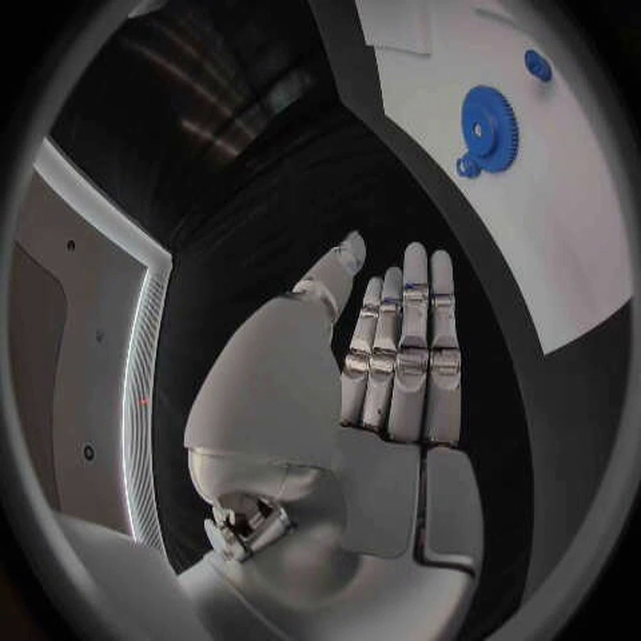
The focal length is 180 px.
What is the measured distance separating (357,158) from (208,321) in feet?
3.77

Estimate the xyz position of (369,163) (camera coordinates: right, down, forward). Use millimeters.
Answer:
(236, -645, 772)

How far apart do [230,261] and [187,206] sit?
75.4 centimetres

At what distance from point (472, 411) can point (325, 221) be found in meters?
0.81

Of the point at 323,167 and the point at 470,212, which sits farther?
the point at 323,167

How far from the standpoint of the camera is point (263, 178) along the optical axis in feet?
3.51

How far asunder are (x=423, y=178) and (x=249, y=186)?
4.220 feet

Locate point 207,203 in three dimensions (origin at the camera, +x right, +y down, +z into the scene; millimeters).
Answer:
(-946, -780, 1197)

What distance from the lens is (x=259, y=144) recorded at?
0.95m

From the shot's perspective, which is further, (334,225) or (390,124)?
(334,225)

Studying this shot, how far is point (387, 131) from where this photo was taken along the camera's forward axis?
269mm

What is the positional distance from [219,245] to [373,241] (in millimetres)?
1036

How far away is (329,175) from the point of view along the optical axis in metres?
0.85

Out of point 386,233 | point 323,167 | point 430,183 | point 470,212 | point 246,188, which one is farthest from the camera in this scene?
point 246,188

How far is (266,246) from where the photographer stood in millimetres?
909

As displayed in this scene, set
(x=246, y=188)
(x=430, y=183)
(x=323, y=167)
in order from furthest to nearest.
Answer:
1. (x=246, y=188)
2. (x=323, y=167)
3. (x=430, y=183)

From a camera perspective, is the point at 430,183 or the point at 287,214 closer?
the point at 430,183

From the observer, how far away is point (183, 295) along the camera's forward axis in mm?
1220

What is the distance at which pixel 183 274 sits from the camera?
1.30 metres

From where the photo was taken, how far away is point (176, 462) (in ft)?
3.09

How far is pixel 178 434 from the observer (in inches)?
38.39

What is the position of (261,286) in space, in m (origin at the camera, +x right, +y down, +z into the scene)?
(-0.308, -0.143, 0.868)

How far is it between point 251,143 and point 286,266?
80.9 centimetres
